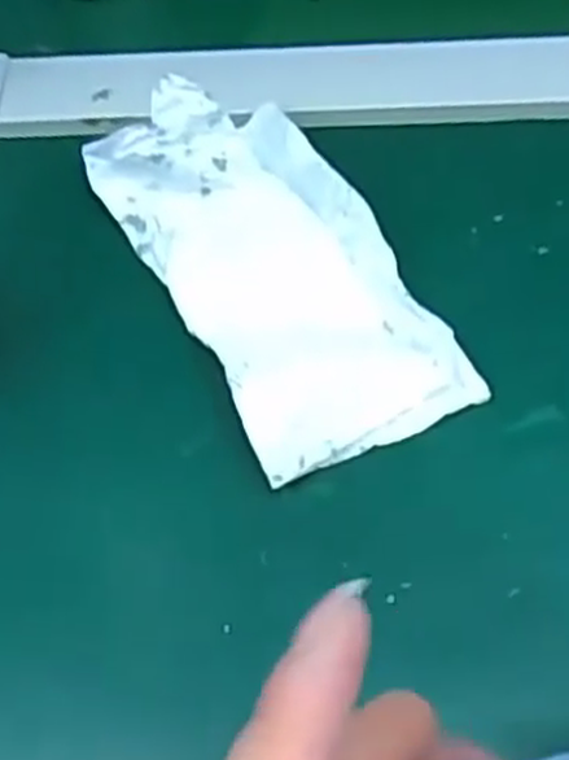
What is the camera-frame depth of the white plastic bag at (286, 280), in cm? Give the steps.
Edges: (166, 76), (388, 445)
Real size across the view ≈ 14.4 cm
Apparent size = sqrt((388 - 166)^2 + (445 - 76)^2) = 431 px
Focal length ≈ 950 px
Depth = focal length * real size / apparent size = 950 * 14.4 / 431 = 31.7 cm
